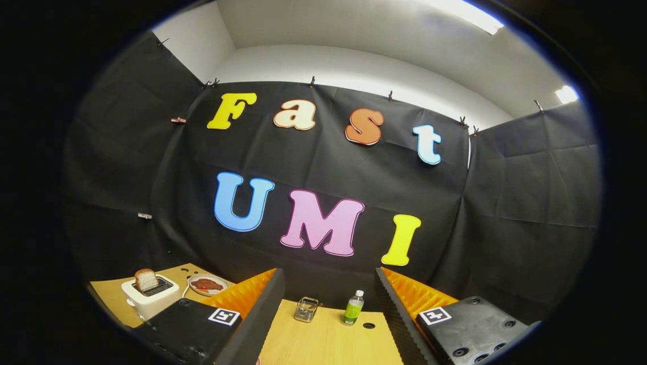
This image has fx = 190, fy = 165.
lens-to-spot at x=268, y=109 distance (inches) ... 40
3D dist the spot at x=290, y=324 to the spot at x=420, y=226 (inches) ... 31
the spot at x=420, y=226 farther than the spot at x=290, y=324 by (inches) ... 12
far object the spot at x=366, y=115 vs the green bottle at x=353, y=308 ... spot at x=366, y=115
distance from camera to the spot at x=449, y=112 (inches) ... 40
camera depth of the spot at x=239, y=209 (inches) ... 34
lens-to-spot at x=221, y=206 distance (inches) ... 34
